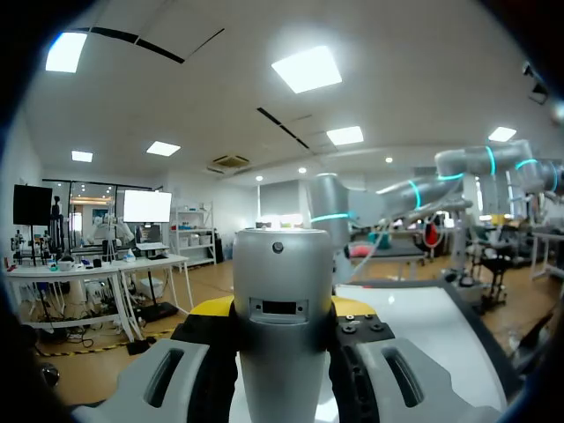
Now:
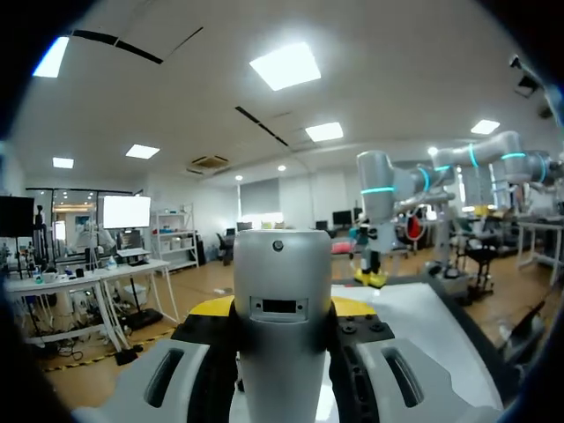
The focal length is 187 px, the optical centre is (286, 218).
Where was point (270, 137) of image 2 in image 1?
[292, 138]
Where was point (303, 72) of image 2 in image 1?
[323, 76]
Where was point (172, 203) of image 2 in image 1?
[191, 200]
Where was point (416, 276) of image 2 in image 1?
[432, 282]
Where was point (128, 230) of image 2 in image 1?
[147, 224]
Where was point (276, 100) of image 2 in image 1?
[297, 103]
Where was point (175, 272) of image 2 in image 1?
[193, 268]
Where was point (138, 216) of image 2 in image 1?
[156, 211]
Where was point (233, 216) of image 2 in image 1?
[252, 216]
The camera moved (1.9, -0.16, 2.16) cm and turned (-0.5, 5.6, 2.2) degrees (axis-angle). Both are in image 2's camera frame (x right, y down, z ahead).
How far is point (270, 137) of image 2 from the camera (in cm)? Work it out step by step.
In image 1: (292, 138)
Lens distortion: too large to triangulate
Estimated depth: about 326.1 cm
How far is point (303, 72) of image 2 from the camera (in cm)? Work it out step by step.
In image 1: (323, 76)
Lens distortion: too large to triangulate
Estimated depth: about 154.4 cm
